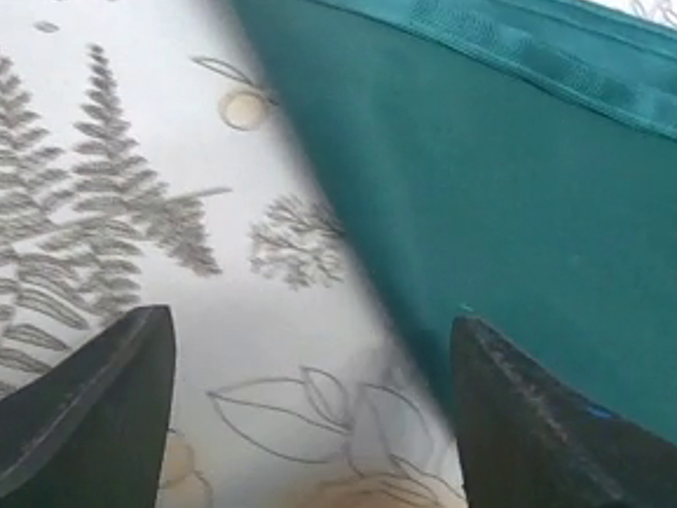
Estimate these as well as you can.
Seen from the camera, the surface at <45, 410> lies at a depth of 10.1 centimeters.
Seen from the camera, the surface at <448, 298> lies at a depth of 17.2 centimeters.
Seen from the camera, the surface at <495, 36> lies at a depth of 18.3 centimeters.
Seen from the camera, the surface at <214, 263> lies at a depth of 17.0 centimeters.
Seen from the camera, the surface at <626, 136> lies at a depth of 18.5 centimeters.
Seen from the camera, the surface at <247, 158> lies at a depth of 17.5 centimeters.
